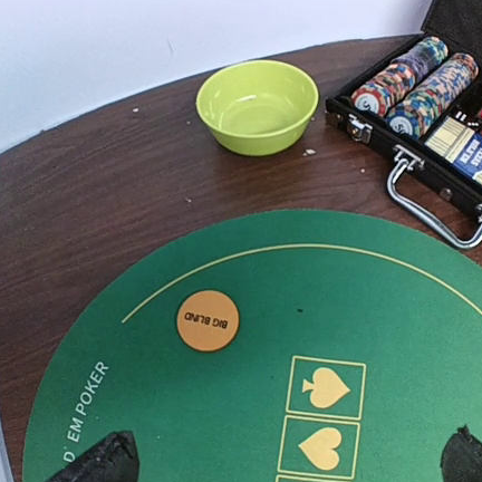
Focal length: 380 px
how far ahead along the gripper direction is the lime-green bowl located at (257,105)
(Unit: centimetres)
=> 34.3 cm
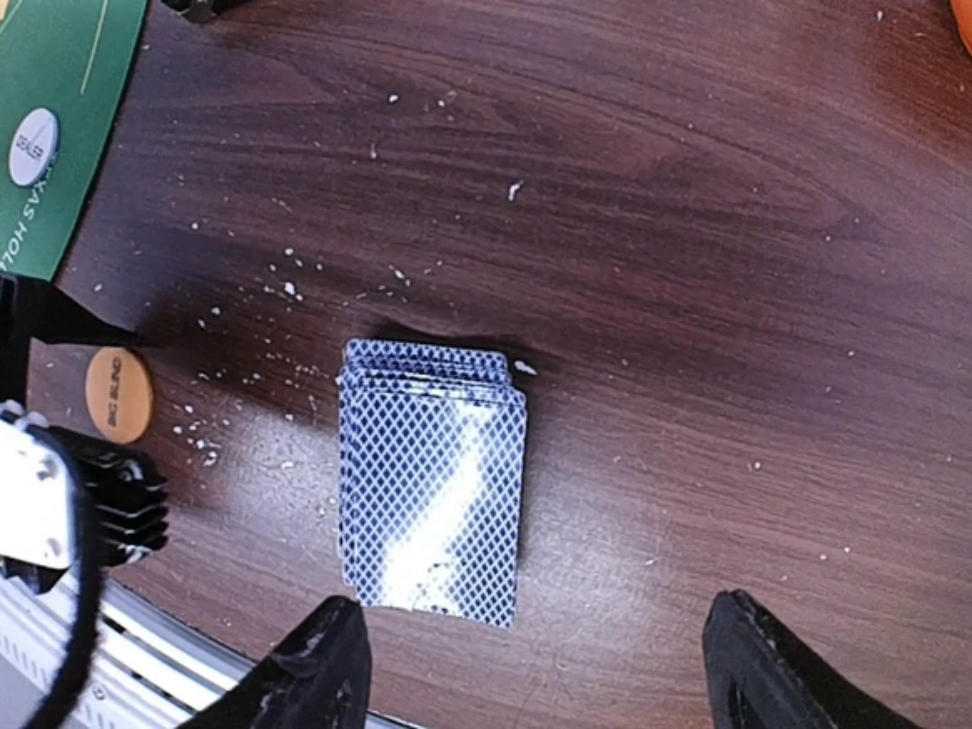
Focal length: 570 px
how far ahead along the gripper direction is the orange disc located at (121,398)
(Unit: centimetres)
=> 13.6 cm
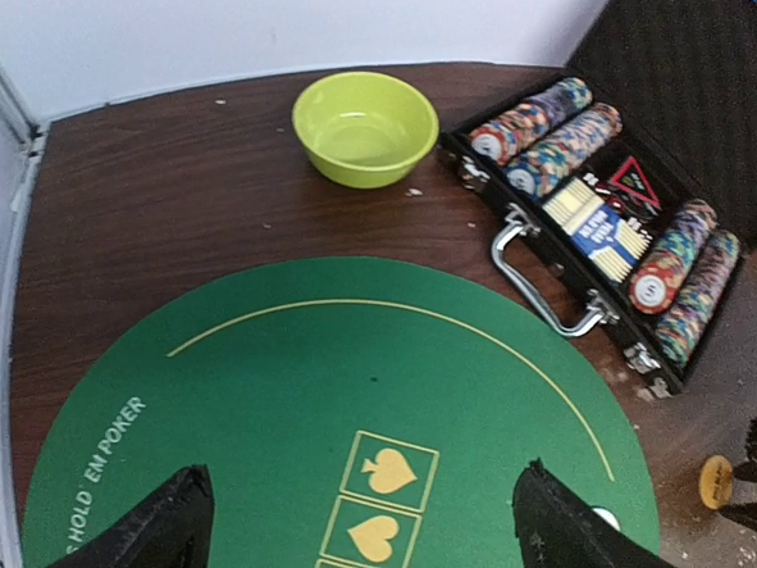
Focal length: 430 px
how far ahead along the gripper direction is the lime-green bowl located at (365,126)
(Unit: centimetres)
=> 32.9 cm
